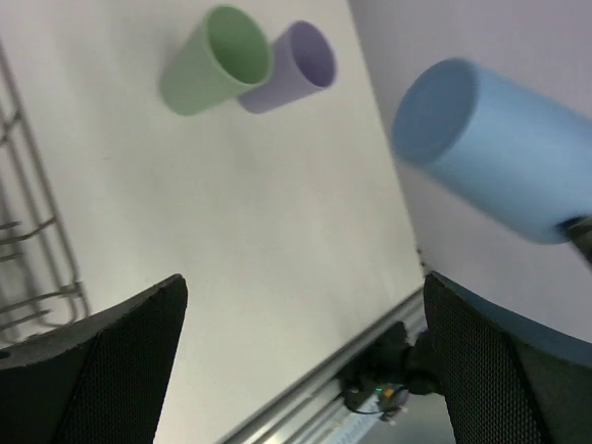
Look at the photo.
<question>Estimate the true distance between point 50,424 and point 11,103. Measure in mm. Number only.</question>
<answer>409</answer>
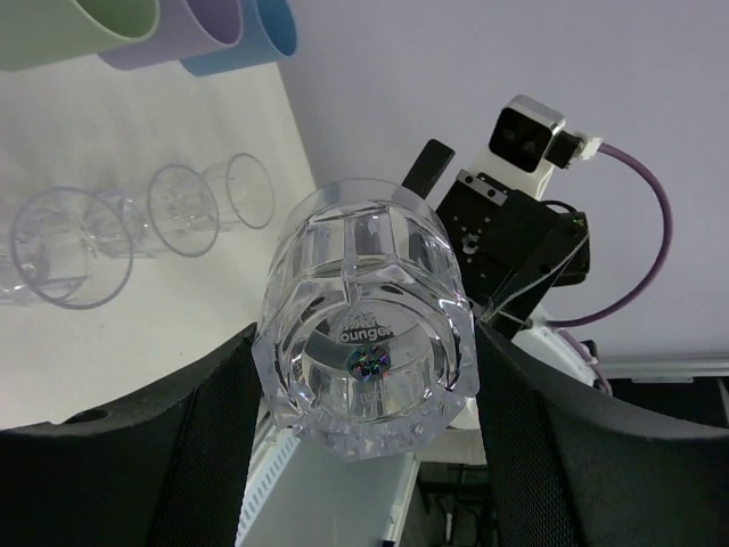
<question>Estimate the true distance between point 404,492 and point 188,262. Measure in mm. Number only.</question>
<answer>805</answer>
